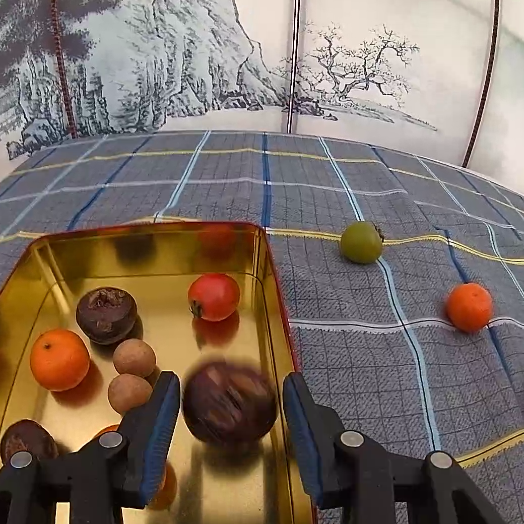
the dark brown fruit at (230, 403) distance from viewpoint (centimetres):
9.8
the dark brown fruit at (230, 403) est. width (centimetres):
3.3
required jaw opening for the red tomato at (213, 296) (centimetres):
3.3
